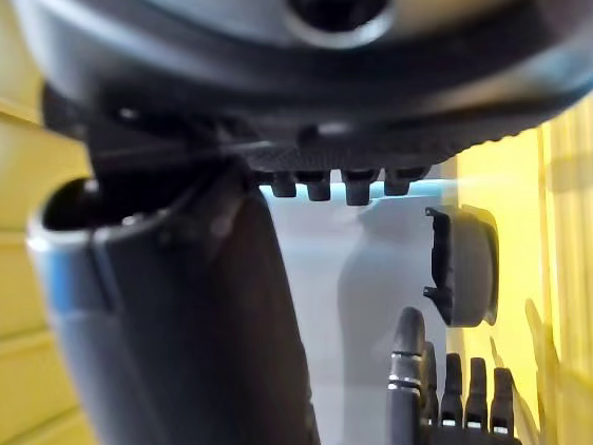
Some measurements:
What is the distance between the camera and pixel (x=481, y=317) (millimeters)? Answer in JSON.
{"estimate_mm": 315}

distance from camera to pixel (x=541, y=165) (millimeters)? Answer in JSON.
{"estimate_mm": 197}

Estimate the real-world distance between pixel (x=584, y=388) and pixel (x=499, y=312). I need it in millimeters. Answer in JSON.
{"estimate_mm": 104}

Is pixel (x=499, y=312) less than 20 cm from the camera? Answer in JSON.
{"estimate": false}

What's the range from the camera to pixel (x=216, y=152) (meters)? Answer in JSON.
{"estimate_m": 0.061}

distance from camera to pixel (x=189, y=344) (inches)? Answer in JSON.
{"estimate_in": 2.0}

